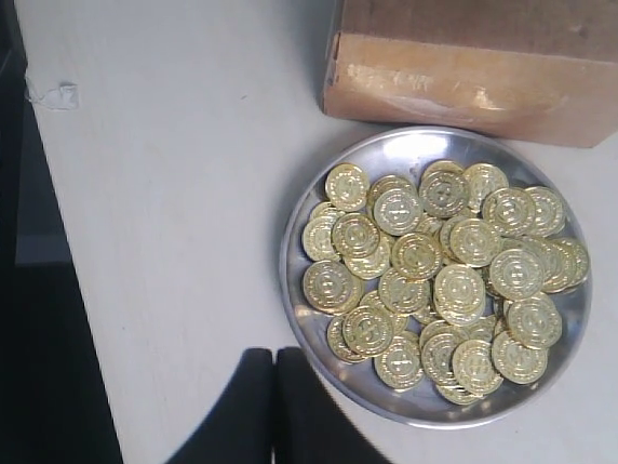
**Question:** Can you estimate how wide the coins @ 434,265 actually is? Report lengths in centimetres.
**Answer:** Looks like 3.3 cm.

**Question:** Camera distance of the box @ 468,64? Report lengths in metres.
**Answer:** Close to 0.302 m.

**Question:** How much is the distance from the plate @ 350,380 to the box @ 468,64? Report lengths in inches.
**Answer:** Around 8.1 in, point to point.

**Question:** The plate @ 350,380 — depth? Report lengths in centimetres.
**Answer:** 35.2 cm, roughly.

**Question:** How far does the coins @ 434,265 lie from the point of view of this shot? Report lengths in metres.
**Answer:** It's 0.364 m away.

